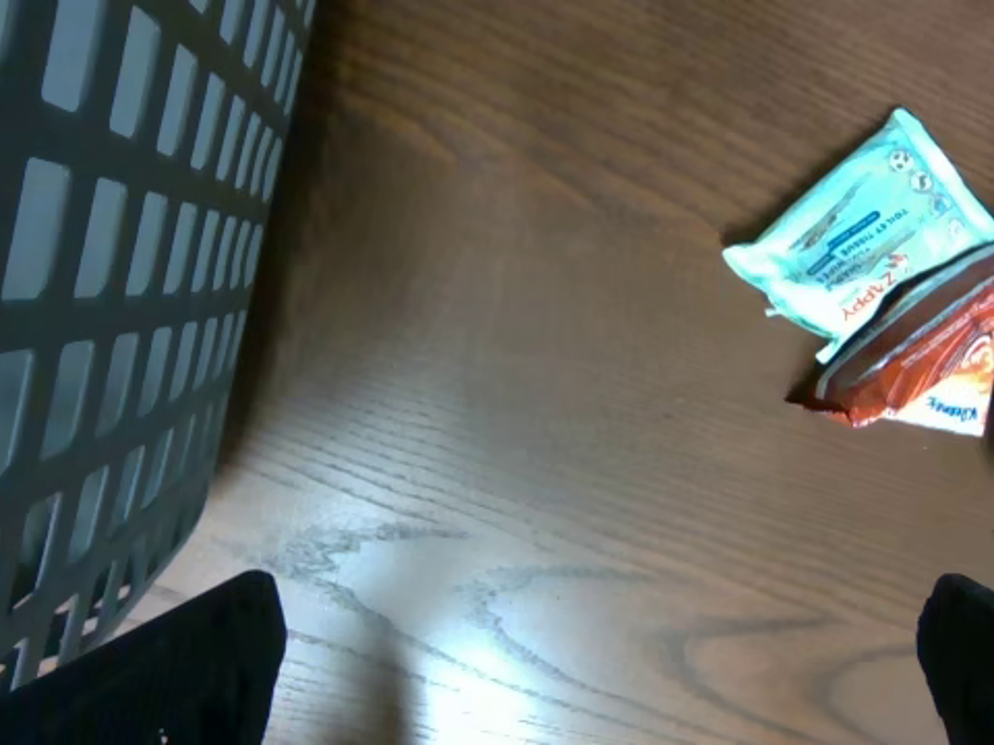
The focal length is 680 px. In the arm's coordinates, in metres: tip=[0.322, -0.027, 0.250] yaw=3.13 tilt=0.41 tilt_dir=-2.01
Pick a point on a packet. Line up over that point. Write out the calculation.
Packet: at (889, 218)
Spot straight below the gripper: (506, 396)
Error right in the image ≈ 0.190 m
Error up in the image ≈ 0.093 m
Image right, in the arm's axes = (cos(yaw), sin(yaw)) = (cos(3.13), sin(3.13)) = (-1.000, 0.012)
Image up, in the arm's axes = (-sin(yaw), cos(yaw)) = (-0.012, -1.000)
Move = error right · image right + error up · image up = 0.190 · (-1.000, 0.012) + 0.093 · (-0.012, -1.000) = (-0.191, -0.091) m
Goal = tip + move = (0.322, -0.027) + (-0.191, -0.091) = (0.131, -0.118) m
Length of the move = √((-0.191)² + (-0.091)²) = 0.212 m
Lined up already (within 0.02 m)? 0.212 ≥ 0.02, so no
